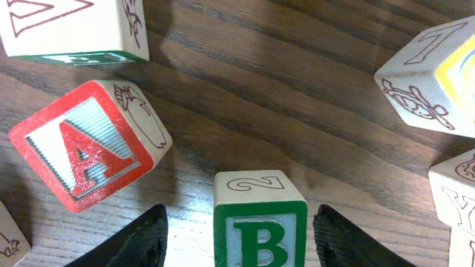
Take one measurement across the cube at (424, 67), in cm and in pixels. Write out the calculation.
Actual size ≈ 3.9 cm
Opposite edges: (424, 30), (424, 127)
Apparent size = 127 - 30 = 97 px
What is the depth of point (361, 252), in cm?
6.2
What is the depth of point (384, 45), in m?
0.10
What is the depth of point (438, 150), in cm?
11.1
